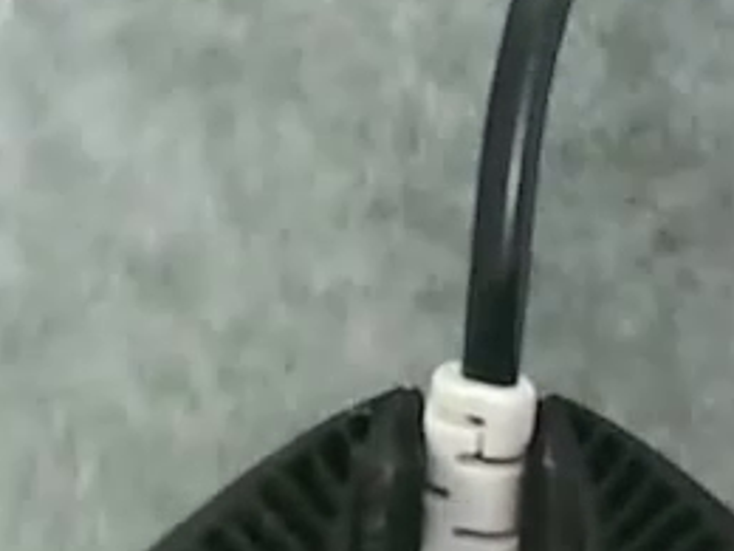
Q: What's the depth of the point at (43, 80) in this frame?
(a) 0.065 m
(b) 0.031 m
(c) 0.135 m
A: (c)
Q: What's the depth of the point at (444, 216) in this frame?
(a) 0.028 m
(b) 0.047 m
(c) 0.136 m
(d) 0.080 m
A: (c)
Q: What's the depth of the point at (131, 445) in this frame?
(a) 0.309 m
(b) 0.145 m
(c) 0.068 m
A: (b)
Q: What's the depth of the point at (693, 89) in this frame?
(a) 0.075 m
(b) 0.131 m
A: (b)
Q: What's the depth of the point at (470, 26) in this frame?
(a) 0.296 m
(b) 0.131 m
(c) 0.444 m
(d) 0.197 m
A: (b)
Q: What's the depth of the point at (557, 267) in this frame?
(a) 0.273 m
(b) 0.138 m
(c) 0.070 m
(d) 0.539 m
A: (b)
